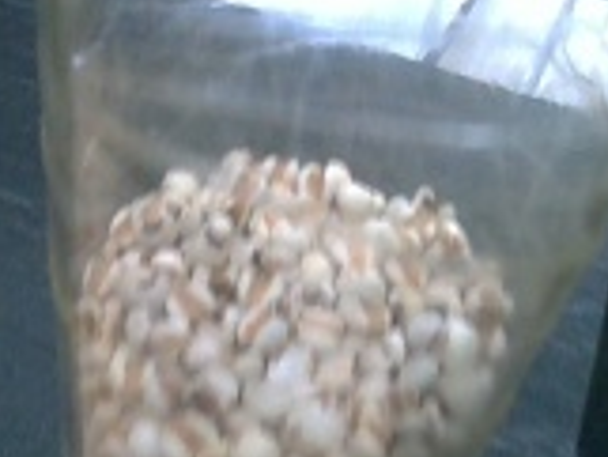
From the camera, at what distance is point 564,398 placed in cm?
18.6

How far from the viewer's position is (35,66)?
0.814 ft

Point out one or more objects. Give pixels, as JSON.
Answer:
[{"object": "grain jar", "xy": [288, 372]}]

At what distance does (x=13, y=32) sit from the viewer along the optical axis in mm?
262

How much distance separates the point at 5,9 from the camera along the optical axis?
27.2cm

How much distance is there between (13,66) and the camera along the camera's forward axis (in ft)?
0.81
